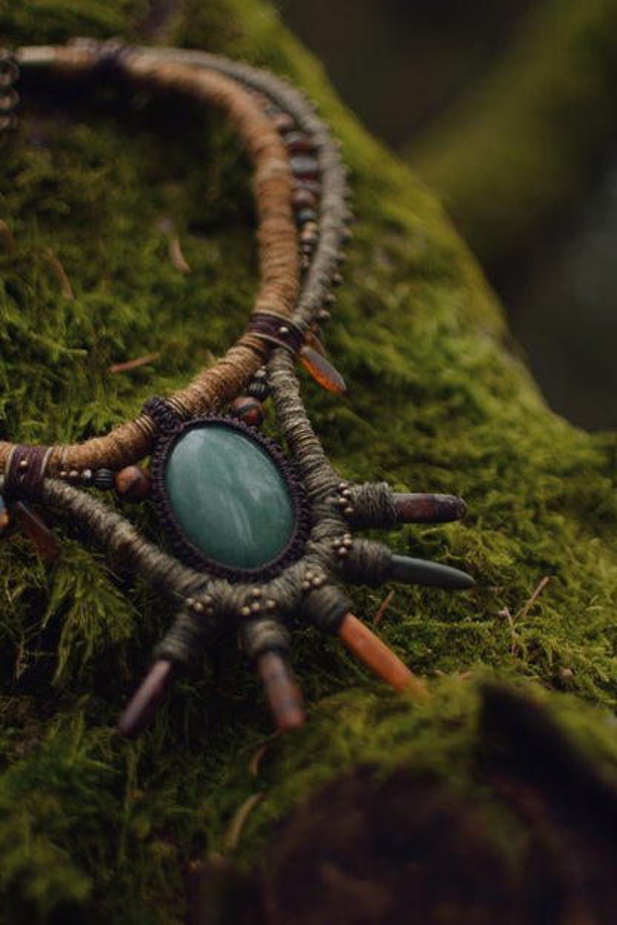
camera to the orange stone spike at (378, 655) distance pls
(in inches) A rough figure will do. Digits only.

7

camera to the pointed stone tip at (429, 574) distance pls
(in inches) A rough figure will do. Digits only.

8

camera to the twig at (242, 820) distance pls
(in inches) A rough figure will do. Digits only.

7

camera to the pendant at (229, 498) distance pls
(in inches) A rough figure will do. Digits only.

8

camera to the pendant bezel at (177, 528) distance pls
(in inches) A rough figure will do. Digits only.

8

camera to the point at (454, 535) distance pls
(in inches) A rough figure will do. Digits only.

9

